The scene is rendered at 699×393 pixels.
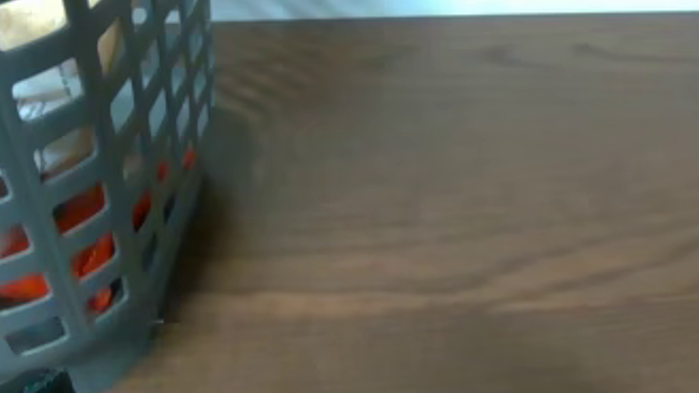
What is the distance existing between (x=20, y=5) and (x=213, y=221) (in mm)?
197

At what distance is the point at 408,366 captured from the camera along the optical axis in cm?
30.1

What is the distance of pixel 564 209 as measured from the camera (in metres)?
0.38

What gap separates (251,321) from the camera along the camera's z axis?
0.33m

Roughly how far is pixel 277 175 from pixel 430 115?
0.377 feet

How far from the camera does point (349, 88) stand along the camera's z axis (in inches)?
19.98

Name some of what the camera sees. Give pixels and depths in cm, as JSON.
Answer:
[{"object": "container", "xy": [94, 75], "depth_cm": 22.7}]

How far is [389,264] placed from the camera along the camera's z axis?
13.89 inches

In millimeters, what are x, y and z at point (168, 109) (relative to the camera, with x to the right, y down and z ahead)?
(-77, -38, 314)

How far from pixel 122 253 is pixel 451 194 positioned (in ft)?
0.62

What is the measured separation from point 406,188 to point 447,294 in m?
0.09

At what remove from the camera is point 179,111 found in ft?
1.09

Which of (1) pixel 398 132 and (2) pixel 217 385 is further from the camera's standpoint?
(1) pixel 398 132

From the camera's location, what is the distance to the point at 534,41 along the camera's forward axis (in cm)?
55.4

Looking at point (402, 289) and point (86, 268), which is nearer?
point (86, 268)

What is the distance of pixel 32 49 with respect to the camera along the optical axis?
8.00 inches

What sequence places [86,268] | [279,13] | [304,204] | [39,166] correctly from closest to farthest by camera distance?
1. [39,166]
2. [86,268]
3. [304,204]
4. [279,13]

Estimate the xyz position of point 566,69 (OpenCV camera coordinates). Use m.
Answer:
(0.166, -0.098, 0.509)
